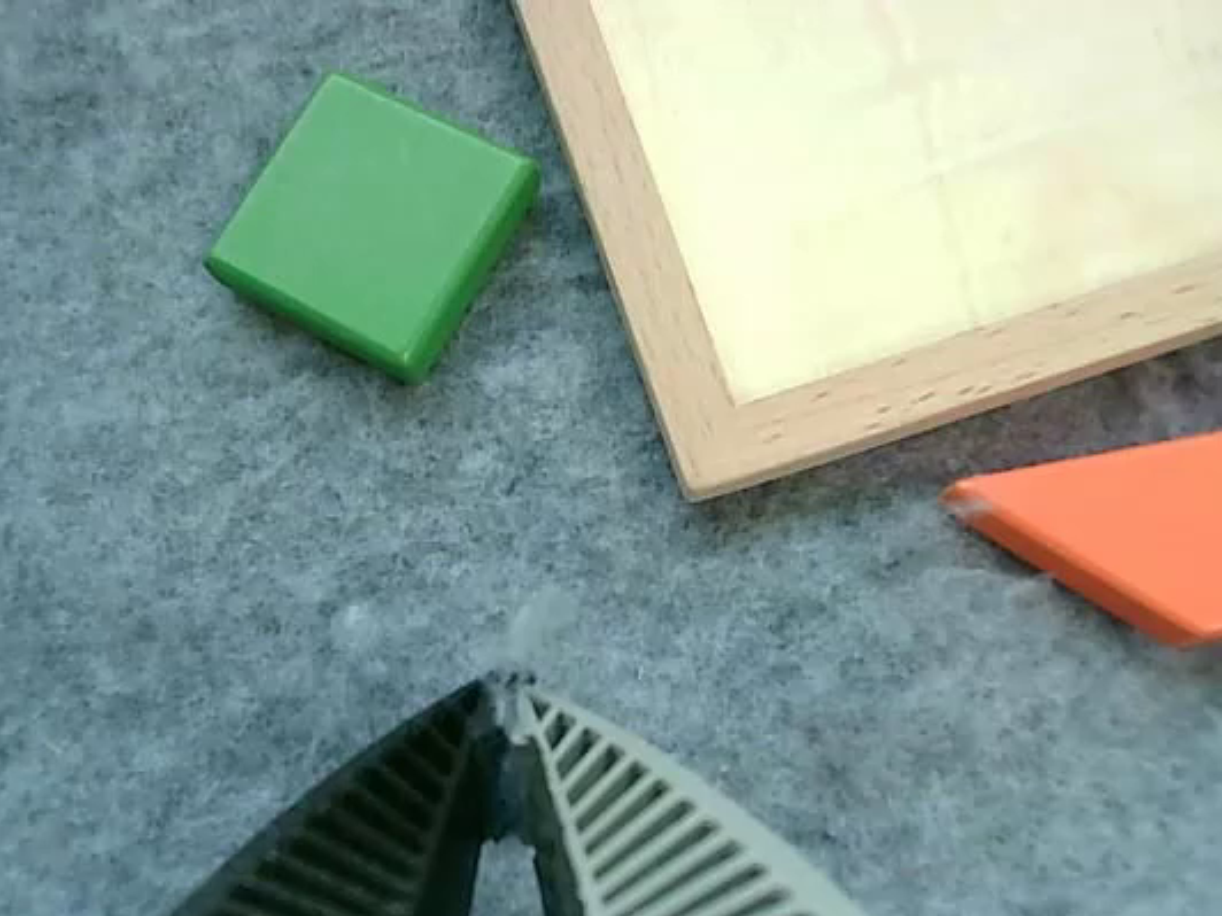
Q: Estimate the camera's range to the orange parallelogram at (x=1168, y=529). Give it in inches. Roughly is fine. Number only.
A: 5
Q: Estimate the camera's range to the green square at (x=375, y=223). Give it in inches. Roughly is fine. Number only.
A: 6
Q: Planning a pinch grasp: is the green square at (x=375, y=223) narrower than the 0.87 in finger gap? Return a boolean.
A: False
